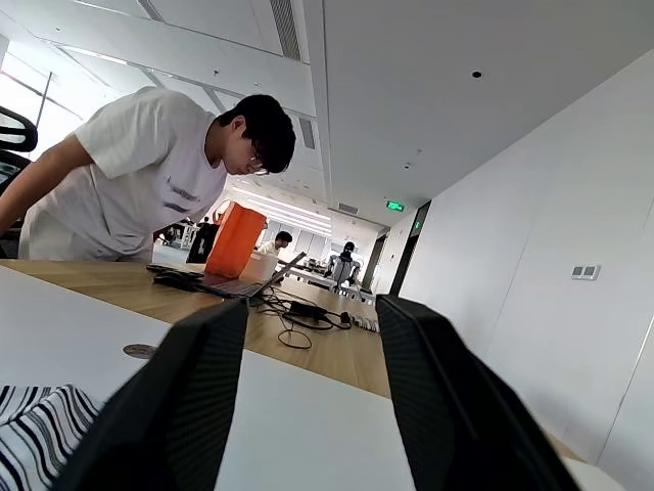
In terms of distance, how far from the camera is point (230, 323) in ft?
0.282

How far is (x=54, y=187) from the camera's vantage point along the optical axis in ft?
2.530

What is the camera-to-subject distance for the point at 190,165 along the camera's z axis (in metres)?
0.878

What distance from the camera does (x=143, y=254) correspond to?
3.369 feet

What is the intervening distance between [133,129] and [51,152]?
0.638 ft

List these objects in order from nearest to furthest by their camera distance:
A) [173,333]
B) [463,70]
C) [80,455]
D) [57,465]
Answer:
[80,455] < [173,333] < [57,465] < [463,70]

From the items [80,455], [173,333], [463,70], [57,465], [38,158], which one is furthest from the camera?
[463,70]

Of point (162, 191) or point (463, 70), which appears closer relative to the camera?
point (162, 191)

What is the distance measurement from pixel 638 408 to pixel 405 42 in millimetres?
1916

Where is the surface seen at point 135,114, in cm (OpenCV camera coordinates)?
(-47.6, -38.5, 77.9)

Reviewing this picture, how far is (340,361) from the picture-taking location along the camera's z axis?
0.702 meters

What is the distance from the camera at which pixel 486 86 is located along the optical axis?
183.4 cm

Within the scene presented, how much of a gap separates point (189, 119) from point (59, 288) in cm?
54.9

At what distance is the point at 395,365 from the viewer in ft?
0.266

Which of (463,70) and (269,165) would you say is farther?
(463,70)

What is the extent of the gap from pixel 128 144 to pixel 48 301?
1.595 feet

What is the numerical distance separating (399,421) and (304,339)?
727mm

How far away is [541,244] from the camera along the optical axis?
1611 millimetres

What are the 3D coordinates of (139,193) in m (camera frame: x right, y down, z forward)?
(-0.521, -0.207, 0.874)

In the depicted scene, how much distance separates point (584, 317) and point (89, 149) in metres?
1.737

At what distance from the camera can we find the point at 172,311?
672 millimetres

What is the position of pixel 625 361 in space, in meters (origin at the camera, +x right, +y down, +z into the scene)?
(0.996, 0.311, 1.014)

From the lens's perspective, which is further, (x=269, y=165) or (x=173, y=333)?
(x=269, y=165)
